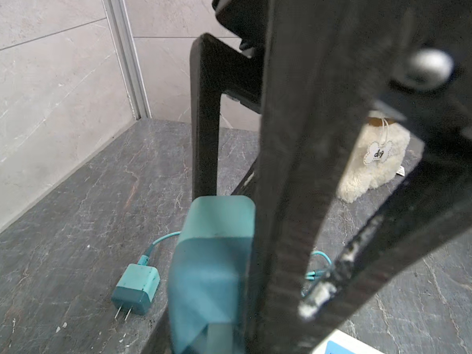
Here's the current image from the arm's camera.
If the camera rolled a half turn around its lens axis, which side of the image would the plug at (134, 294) be on, left or right?
(A) left
(B) right
Answer: (B) right
For a person standing where the camera is and facing the same way, which hand, left or right, is farther from the plug?
(A) left
(B) right
Answer: (B) right
